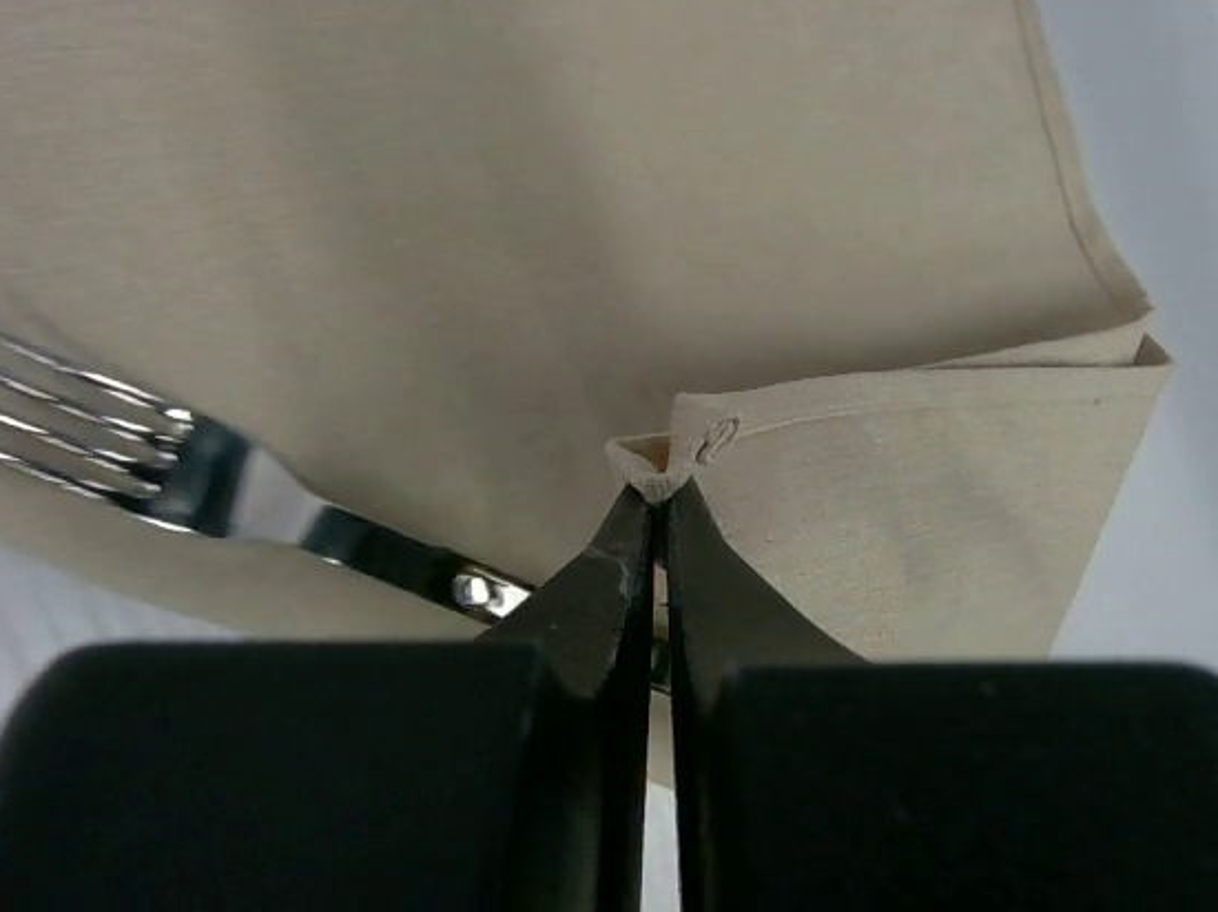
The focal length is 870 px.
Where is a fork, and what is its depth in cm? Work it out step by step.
Position in the image: (180, 470)
Opposite edges: (206, 534), (246, 436)
Size in the image = √((246 - 206)² + (534 - 436)²) = 106 px
Physical size ≈ 2.2 cm
Distance = focal length × physical size / size in the image = 870 × 2.2 / 106 = 18.1 cm
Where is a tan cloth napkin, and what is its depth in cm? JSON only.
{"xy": [426, 164], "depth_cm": 21.2}
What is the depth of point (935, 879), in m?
0.030
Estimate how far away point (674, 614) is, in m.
0.091
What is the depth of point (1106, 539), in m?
0.297
